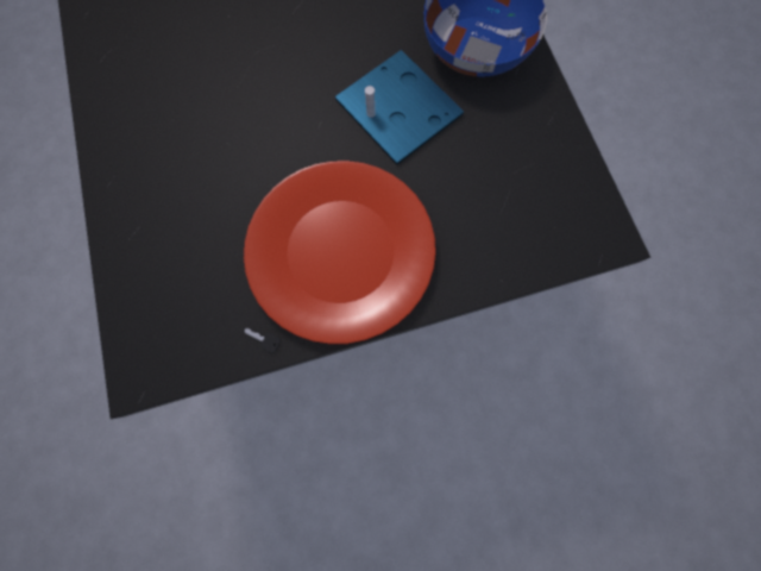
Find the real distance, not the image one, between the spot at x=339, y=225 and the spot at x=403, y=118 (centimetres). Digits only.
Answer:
20.2
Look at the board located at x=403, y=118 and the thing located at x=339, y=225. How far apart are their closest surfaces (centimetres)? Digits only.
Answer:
2.9
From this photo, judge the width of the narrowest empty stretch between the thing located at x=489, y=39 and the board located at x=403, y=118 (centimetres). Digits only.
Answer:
2.9
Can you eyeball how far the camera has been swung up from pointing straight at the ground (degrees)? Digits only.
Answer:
13
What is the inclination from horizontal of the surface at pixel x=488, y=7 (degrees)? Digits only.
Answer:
41
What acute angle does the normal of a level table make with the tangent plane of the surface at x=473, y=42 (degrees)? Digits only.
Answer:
90
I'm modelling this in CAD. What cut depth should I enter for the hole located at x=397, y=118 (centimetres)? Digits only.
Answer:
0.4
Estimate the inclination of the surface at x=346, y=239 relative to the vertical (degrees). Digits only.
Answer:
90
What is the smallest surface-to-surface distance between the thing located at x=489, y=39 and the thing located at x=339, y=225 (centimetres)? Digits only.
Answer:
18.8
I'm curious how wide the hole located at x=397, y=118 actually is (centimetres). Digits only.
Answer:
2.6
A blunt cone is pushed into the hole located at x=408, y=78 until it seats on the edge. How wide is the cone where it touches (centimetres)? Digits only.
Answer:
2.6
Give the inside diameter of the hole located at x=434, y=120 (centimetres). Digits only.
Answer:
2.0
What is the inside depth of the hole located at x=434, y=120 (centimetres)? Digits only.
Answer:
0.5
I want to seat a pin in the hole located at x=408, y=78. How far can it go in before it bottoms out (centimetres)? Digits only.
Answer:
0.5
